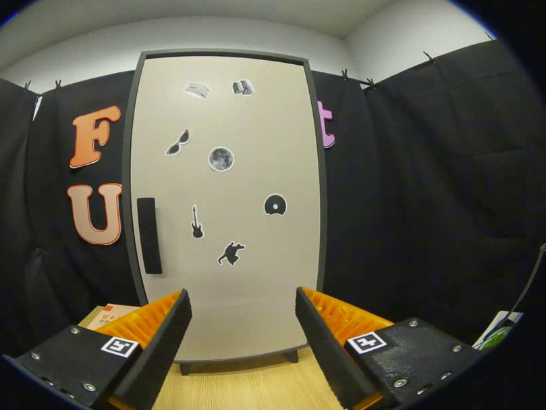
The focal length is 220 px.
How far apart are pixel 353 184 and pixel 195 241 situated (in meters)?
0.92

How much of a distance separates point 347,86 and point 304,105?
0.93 metres

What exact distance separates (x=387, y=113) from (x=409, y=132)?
0.19 metres

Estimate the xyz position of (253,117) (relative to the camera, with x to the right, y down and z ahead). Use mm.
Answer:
(-29, -171, 348)

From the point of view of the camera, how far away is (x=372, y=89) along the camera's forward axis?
3.229 feet

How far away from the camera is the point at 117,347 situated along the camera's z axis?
56mm

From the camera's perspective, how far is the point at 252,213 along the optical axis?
0.36m

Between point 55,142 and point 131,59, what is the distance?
0.63m

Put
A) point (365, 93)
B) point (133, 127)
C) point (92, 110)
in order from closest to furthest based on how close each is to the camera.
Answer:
point (133, 127) → point (92, 110) → point (365, 93)

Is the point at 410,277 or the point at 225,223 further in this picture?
the point at 410,277

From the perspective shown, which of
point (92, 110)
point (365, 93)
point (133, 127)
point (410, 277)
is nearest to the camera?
point (133, 127)

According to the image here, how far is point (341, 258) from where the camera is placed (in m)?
1.08

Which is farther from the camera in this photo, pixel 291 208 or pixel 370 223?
pixel 370 223

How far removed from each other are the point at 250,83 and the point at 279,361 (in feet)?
2.69

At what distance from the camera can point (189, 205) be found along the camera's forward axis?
1.064 feet

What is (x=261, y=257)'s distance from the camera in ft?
1.21

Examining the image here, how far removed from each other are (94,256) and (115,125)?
2.187 feet

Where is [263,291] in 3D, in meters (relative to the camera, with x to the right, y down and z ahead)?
(-0.013, 0.180, 0.375)

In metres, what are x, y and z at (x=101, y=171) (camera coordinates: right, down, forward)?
(-0.697, -0.160, 0.700)

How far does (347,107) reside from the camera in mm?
1036

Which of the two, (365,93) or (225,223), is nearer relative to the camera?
(225,223)

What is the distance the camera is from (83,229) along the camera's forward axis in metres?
0.69

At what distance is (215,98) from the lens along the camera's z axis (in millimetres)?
324
